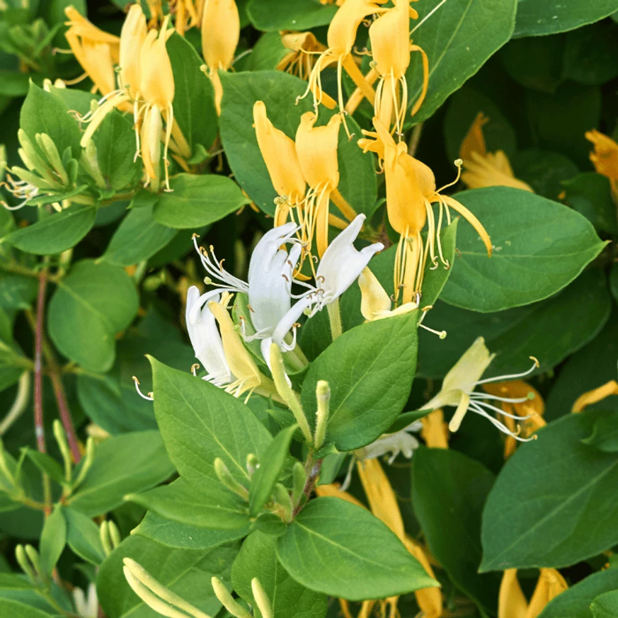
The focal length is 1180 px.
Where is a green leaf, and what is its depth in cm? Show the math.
Location: (519, 330)
Endpoints: (419, 354), (610, 309)
Span in the image = √((610 - 419)² + (354 - 309)²) = 196 px
Physical span ≈ 4.8 cm
Distance = focal length · physical span / span in the image = 1180 · 4.8 / 196 = 28.9 cm
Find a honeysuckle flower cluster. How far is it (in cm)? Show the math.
Location: (265, 302)
Endpoints: (197, 359), (363, 220)
Span in the image = √((363 - 197)² + (359 - 220)²) = 217 px
Physical span ≈ 3.8 cm
Distance = focal length · physical span / span in the image = 1180 · 3.8 / 217 = 20.7 cm
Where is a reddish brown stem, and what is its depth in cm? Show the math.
Location: (39, 364)
Endpoints: (38, 449), (44, 270)
Span in the image = √((44 - 38)² + (449 - 270)²) = 179 px
Physical span ≈ 5.0 cm
Distance = focal length · physical span / span in the image = 1180 · 5.0 / 179 = 33.0 cm
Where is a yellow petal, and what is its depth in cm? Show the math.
Location: (279, 157)
Endpoints: (256, 102), (299, 201)
Span in the image = √((299 - 256)² + (201 - 102)²) = 108 px
Physical span ≈ 2.0 cm
Distance = focal length · physical span / span in the image = 1180 · 2.0 / 108 = 21.9 cm
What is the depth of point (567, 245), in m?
0.233
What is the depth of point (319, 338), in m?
0.221
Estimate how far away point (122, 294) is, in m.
0.307
